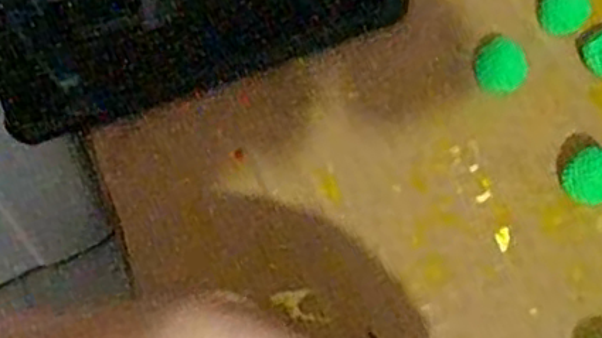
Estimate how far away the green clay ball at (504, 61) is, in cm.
31.3
